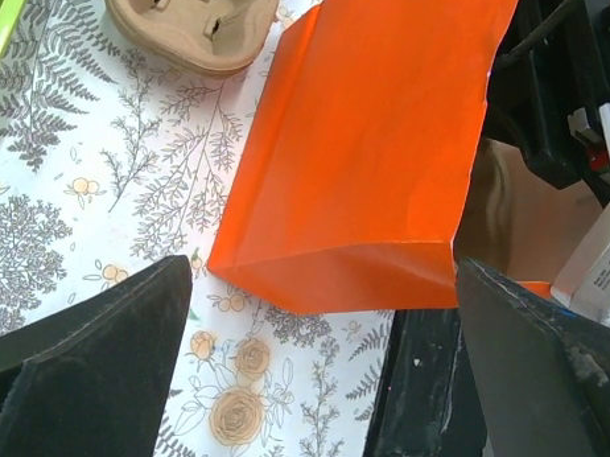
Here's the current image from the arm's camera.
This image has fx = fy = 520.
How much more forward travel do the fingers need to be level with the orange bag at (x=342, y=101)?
roughly 142mm
